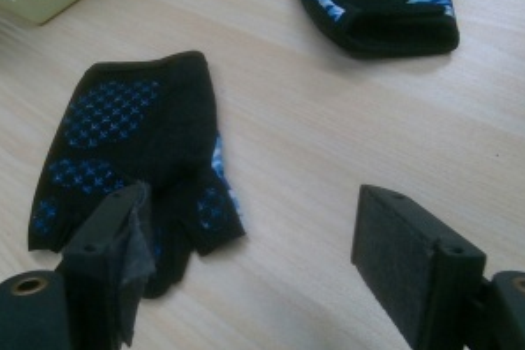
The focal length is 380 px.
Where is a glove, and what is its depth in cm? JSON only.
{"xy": [383, 13], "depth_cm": 18.8}
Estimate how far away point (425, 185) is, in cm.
15.8
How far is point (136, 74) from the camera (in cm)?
20.5
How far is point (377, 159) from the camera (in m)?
0.17
